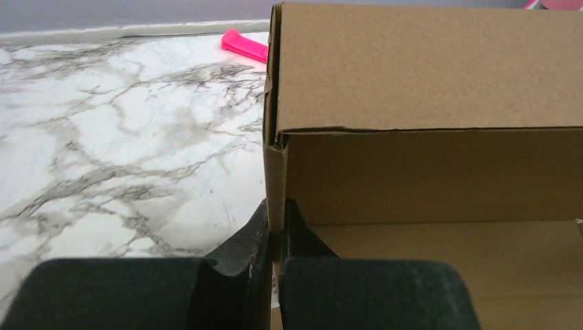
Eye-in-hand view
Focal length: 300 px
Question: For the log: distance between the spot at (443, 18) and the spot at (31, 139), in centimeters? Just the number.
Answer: 32.5

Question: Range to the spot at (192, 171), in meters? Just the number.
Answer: 0.265

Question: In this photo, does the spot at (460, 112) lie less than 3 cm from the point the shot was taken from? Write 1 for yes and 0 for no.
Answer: 0

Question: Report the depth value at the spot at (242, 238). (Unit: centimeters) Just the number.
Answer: 9.4

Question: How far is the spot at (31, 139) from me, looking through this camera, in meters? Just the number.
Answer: 0.259

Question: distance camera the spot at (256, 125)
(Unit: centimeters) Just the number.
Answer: 30.6

